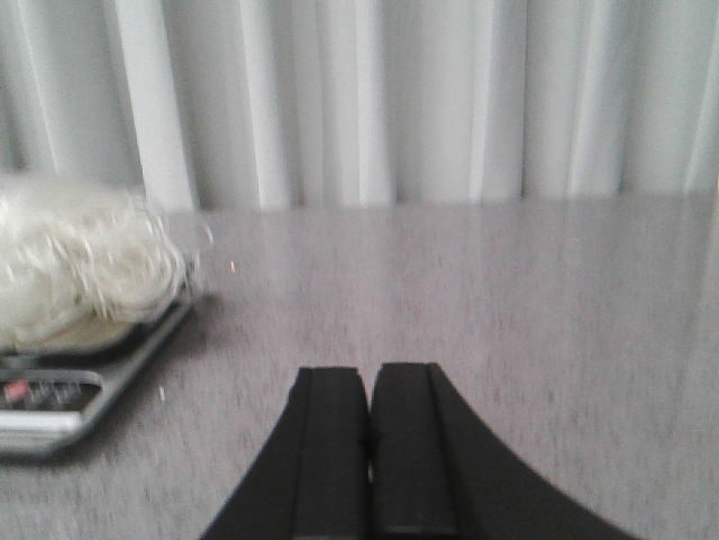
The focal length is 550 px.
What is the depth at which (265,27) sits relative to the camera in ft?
2.124

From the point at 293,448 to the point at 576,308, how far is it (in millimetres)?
369

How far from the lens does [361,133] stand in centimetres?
69.1

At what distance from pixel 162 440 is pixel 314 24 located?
0.546 metres

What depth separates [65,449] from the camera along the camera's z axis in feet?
0.903

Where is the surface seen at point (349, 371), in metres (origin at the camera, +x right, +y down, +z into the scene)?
(-0.001, 0.022, 0.104)

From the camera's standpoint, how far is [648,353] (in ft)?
1.140

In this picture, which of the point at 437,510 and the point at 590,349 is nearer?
the point at 437,510

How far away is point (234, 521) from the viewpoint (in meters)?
0.067

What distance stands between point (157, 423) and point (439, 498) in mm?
265

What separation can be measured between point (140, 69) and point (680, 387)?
0.639 meters

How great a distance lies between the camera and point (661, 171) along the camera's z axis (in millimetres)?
708

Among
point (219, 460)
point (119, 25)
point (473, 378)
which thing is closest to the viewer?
point (219, 460)

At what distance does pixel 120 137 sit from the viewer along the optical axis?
728 mm

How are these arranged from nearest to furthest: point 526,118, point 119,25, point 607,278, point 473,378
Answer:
point 473,378
point 607,278
point 119,25
point 526,118

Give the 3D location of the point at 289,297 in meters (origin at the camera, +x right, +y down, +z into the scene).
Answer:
(-0.054, 0.033, 0.452)

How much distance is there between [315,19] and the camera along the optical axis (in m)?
0.678

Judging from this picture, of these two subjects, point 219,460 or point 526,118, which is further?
point 526,118

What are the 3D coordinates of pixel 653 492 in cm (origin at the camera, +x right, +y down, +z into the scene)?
(12.9, 10.2, 24.2)

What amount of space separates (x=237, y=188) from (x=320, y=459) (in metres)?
0.692

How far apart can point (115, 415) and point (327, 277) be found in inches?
8.66

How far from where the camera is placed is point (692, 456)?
261 mm

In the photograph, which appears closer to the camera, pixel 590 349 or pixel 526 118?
pixel 590 349
